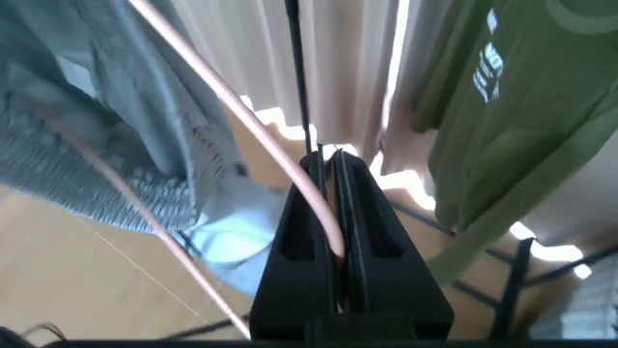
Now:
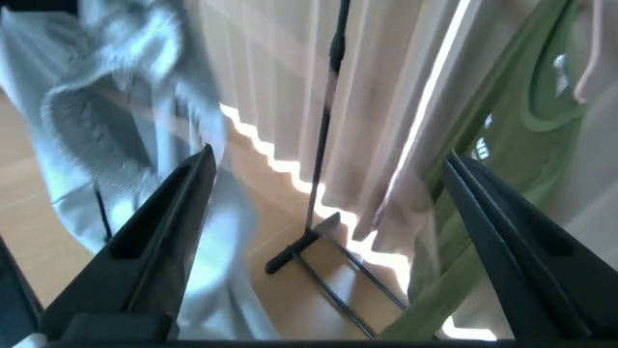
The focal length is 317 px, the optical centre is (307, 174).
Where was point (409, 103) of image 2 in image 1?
[386, 16]
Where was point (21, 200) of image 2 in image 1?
[20, 243]
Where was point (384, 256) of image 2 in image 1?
[393, 177]
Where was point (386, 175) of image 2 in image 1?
[378, 99]
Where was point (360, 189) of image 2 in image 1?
[354, 121]
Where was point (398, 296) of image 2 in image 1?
[418, 210]
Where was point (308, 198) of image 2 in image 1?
[302, 143]
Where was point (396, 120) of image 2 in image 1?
[375, 39]
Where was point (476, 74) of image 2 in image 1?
out of view
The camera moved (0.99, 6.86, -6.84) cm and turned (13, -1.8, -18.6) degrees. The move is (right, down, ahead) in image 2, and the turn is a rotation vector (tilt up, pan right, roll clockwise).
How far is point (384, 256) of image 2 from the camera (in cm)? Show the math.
In image 1: (393, 177)
Lens distortion: small
Corrected for the turn = (393, 177) rotated by (-13, 1.8, 18.6) degrees = (390, 280)
Disparity in y = 280 - 256 = 24 px
Pixels from centre = 280 - 174 = 106 px
Depth = (focal length × move down - pixels from centre × move ahead) / disparity = (317 × 6.86 - 106 × (-6.84)) / 24 = (2174.62 - (-725.04)) / 24 = 2899.66 / 24 = 120.8 cm
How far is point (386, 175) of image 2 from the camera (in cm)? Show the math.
In image 1: (378, 99)
Lens distortion: small
Corrected for the turn = (378, 99) rotated by (-13, 1.8, 18.6) degrees = (396, 198)
Disparity in y = 198 - 175 = 23 px
Pixels from centre = 198 - 174 = 24 px
Depth = (focal length × move down - pixels from centre × move ahead) / disparity = (317 × 6.86 - 24 × (-6.84)) / 23 = (2174.62 - (-164.16)) / 23 = 2338.78 / 23 = 101.7 cm
